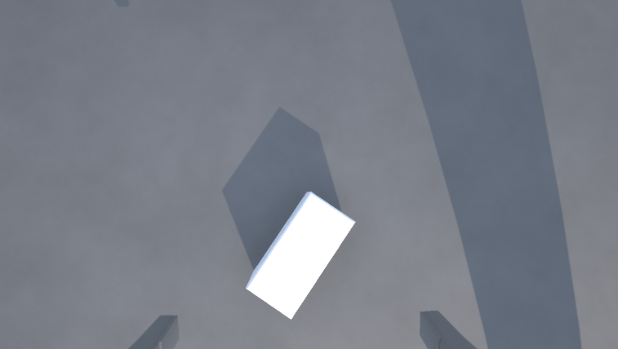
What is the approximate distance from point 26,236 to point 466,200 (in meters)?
0.370

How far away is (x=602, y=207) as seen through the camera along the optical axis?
1.019 feet

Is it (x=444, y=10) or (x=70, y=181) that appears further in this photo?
(x=444, y=10)

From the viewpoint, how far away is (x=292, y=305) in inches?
9.27

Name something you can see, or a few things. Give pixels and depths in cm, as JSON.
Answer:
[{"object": "block", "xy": [300, 254], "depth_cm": 23.8}]

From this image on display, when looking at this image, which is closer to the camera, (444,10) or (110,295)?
(110,295)

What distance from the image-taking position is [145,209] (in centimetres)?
28.8

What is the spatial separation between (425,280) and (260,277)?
0.146 m

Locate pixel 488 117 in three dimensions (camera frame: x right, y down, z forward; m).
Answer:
(0.155, -0.049, 0.310)

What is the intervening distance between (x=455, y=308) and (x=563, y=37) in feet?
0.837

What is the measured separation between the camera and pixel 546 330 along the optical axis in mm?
301

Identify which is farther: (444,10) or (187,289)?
(444,10)

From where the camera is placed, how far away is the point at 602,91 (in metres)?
0.317

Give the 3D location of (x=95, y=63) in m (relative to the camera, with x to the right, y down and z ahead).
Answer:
(-0.182, -0.095, 0.293)

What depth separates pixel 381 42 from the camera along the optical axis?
309mm

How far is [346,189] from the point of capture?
0.299 metres

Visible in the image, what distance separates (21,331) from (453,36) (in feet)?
1.443

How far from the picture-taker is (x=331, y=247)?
0.785 ft
